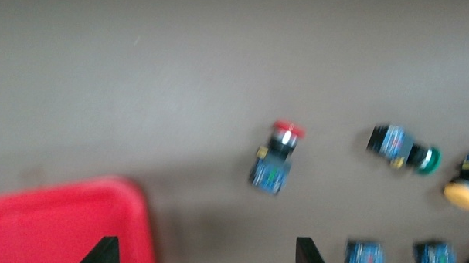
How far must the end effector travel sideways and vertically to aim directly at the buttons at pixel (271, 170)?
6.0 centimetres to the right, 0.3 centimetres up
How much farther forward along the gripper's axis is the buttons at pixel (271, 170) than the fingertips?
17.4 centimetres
